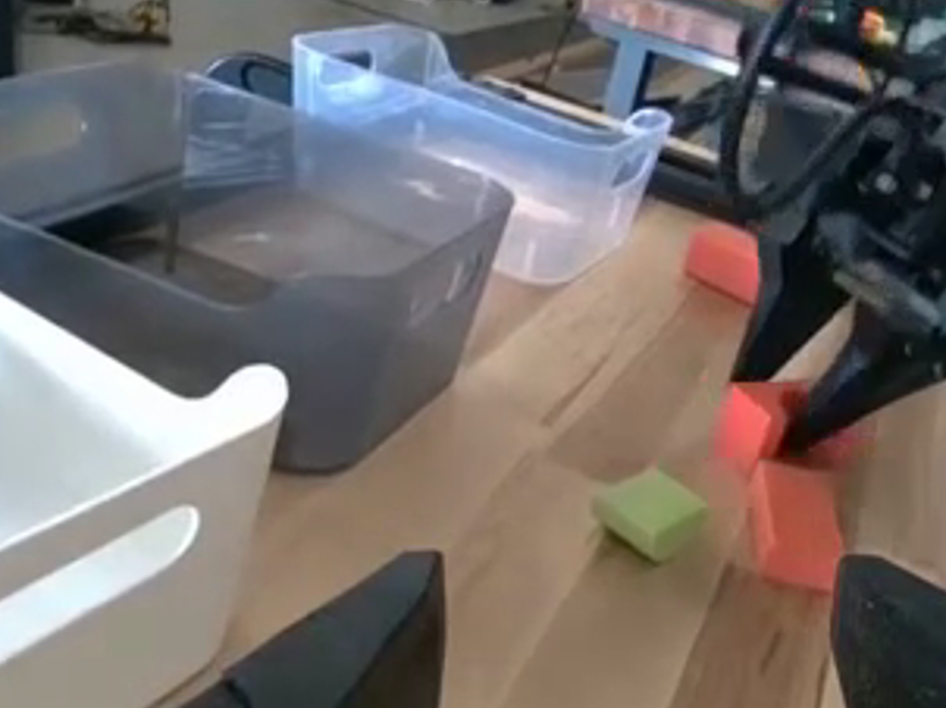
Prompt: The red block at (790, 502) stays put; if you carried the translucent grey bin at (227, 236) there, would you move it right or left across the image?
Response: right

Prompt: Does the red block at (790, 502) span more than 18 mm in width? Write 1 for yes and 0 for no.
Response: 1

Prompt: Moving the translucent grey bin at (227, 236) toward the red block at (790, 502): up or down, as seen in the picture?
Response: down

